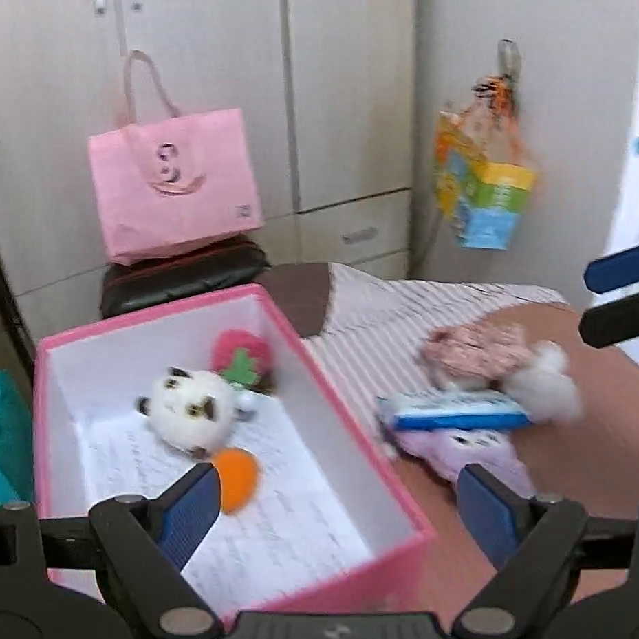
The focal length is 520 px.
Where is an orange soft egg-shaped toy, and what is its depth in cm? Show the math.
Position in the image: (238, 470)
Endpoints: (231, 447), (244, 506)
Size in pixels = √((244 - 231)² + (506 - 447)²) = 60 px
Real size ≈ 4.7 cm
Depth = focal length × real size / size in pixels = 520 × 4.7 / 60 = 40.7 cm
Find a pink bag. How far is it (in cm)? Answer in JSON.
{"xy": [177, 181], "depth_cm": 91.6}
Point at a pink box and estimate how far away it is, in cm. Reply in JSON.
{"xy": [93, 371], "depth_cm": 42.2}
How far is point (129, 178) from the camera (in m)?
0.88
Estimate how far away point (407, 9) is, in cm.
103.5
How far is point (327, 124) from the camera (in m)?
1.12
